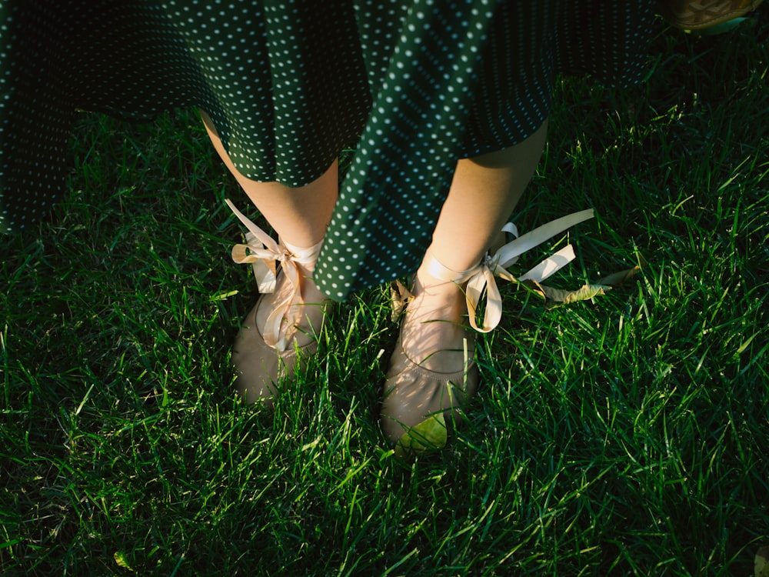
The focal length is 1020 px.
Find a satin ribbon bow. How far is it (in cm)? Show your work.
Location: (267, 277)
Edges: (228, 198), (284, 349)
Span in the image = √((284 - 228)² + (349 - 198)²) = 161 px
Physical span ≈ 14.5 cm
Depth = focal length × physical span / span in the image = 1020 × 14.5 / 161 = 91.9 cm
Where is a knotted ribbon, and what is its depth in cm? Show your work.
Location: (504, 261)
Edges: (466, 295), (592, 215)
Span in the image = √((592 - 466)² + (295 - 215)²) = 149 px
Physical span ≈ 13.5 cm
Depth = focal length × physical span / span in the image = 1020 × 13.5 / 149 = 92.4 cm
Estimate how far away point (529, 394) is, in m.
0.902
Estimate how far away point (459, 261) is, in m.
0.864
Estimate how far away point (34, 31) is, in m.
0.639
